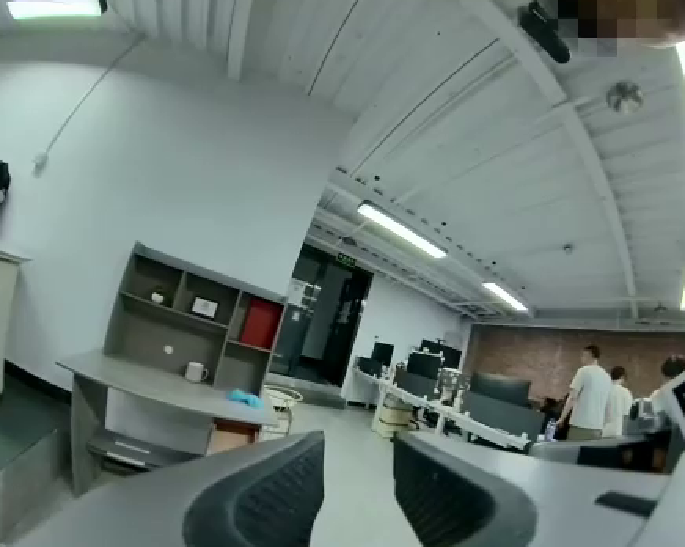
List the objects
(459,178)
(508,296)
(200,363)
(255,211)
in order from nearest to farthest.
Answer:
(200,363), (255,211), (459,178), (508,296)

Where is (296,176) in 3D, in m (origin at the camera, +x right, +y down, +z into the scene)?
(-0.327, -0.681, 1.644)

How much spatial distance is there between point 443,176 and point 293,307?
3.24 meters

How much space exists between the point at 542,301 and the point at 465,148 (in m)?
3.73

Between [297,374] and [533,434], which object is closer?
[533,434]

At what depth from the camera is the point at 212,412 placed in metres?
0.81

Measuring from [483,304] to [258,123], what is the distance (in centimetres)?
494.5

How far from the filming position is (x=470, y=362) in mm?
4993

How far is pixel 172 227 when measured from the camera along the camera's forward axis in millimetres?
1274

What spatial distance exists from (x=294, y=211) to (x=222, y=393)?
3.925 feet

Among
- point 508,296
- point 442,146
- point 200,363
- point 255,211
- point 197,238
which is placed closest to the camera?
point 200,363

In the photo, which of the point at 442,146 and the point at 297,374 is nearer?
the point at 442,146

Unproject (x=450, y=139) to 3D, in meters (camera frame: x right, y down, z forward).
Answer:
(0.878, -1.176, 1.812)

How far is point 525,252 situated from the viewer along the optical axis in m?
2.71

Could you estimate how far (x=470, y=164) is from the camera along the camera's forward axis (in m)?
1.95

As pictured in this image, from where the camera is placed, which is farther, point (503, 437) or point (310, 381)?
point (310, 381)

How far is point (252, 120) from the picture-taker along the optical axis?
1575 millimetres

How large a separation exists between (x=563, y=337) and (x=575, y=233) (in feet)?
9.47

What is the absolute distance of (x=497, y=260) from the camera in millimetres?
3168

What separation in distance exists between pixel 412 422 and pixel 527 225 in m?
3.37

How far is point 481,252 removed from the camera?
3.17m

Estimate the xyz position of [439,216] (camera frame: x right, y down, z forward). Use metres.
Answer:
(1.192, -0.748, 2.832)

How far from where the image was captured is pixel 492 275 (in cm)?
353.5
